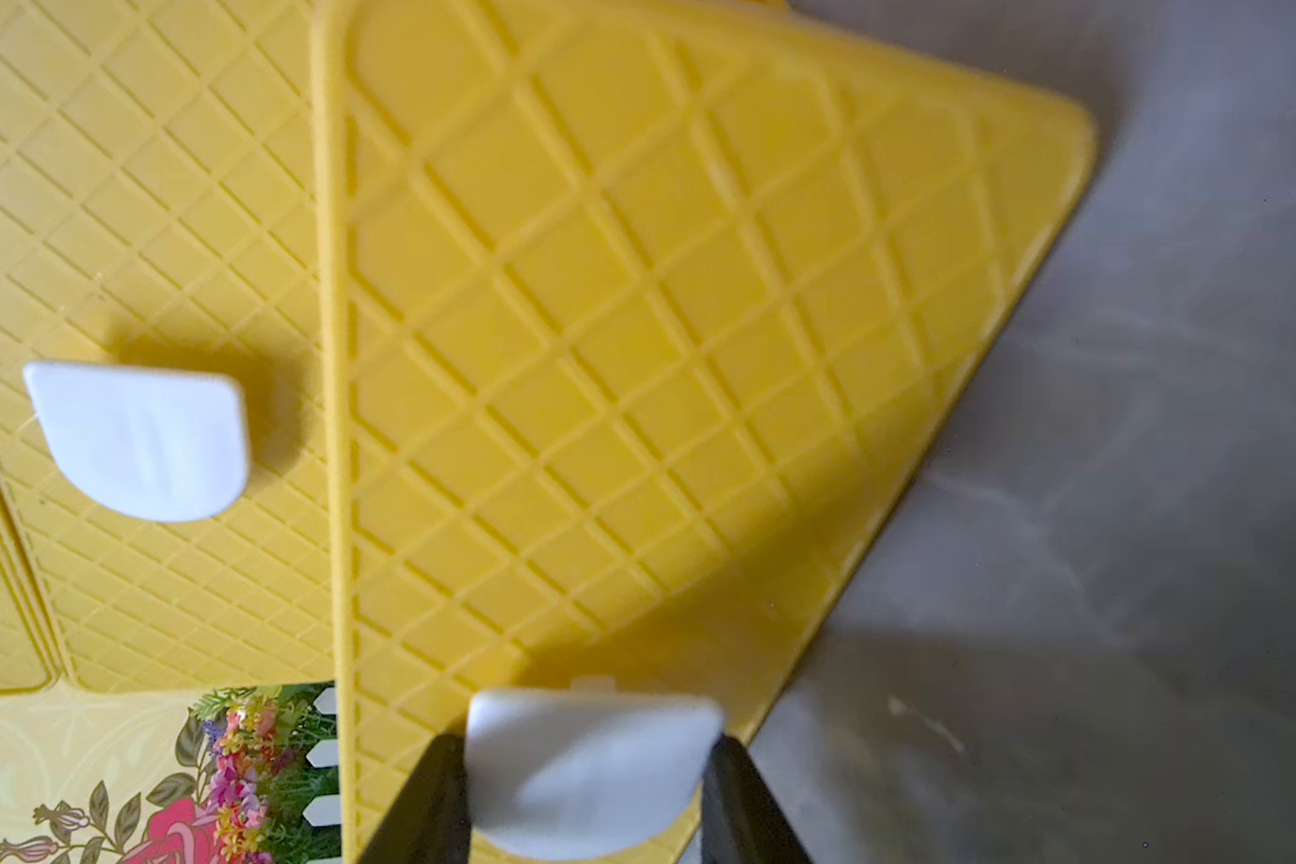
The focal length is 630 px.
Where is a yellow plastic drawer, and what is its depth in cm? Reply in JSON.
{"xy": [690, 229], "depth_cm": 5.8}
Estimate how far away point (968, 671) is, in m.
0.076
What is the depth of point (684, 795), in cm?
9.2
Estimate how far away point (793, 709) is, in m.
0.106
